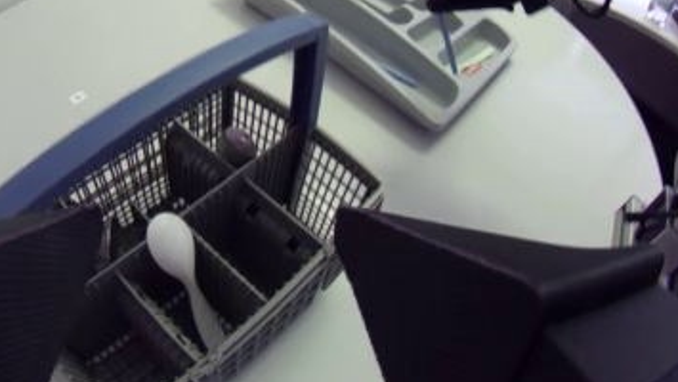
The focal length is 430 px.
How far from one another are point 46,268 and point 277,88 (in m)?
0.435

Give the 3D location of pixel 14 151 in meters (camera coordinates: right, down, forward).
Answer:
(-0.324, -0.028, 0.347)

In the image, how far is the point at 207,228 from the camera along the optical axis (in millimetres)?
268

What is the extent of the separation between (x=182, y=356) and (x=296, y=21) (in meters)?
0.190

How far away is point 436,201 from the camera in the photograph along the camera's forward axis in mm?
437

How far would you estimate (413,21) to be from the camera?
0.542m

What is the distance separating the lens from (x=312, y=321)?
0.341 meters

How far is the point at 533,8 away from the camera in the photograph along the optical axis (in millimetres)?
285

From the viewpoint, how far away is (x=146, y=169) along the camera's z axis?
0.288 m

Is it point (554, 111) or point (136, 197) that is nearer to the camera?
point (136, 197)

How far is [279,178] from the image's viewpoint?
31.9 centimetres

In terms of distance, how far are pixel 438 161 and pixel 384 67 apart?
0.148 m

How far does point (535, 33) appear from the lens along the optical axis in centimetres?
70.4

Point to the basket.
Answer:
(127, 169)

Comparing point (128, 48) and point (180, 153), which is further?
point (128, 48)

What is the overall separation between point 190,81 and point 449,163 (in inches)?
14.23

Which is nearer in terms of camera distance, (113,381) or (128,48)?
(113,381)

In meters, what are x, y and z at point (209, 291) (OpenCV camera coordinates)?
(-0.081, 0.068, 0.271)

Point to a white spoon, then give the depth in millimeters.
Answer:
(174, 254), 227 millimeters
